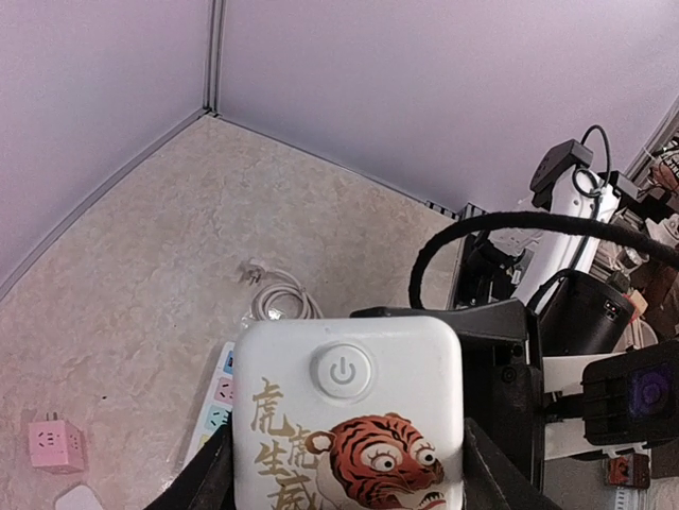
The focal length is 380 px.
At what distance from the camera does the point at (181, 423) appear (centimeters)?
44.4

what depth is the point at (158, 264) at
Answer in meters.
0.589

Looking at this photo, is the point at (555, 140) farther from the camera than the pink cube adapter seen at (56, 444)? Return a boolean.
True

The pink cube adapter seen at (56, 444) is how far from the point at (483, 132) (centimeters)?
93.2

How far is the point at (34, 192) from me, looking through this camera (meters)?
0.502

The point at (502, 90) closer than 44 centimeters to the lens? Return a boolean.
False

